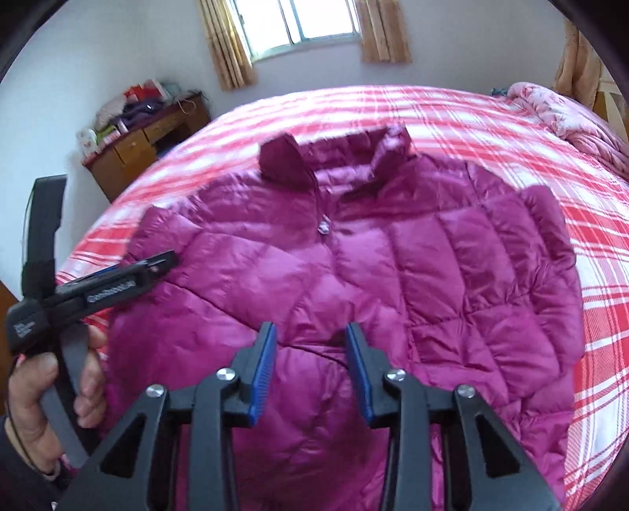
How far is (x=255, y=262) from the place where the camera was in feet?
0.539

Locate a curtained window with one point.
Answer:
[318, 19]

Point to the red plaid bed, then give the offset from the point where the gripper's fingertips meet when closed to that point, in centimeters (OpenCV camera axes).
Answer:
(452, 114), offset (36.7, -42.6, 30.5)

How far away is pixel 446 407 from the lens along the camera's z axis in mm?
61

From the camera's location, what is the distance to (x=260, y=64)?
1.441 meters

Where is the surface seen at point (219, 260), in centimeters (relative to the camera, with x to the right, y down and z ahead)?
(-6.5, -0.6, 17.1)

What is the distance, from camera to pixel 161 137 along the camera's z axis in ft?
4.790

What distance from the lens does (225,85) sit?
1.550 meters

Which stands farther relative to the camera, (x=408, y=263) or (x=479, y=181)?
(x=479, y=181)

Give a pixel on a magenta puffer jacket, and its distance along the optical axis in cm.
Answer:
(354, 267), 16.2 cm

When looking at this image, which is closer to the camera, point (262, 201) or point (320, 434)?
point (320, 434)

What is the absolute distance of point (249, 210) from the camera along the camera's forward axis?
23.9 centimetres

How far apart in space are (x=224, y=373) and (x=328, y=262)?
4.35 inches

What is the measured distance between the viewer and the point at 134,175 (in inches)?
51.12

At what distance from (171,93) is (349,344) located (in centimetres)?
265.4

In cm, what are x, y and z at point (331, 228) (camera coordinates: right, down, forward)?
(2.3, -3.5, 21.5)

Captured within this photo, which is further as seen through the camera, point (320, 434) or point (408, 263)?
point (408, 263)

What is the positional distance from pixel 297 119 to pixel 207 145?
10.67 inches

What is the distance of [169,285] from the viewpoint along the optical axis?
16.3 centimetres

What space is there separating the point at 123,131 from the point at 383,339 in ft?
6.459
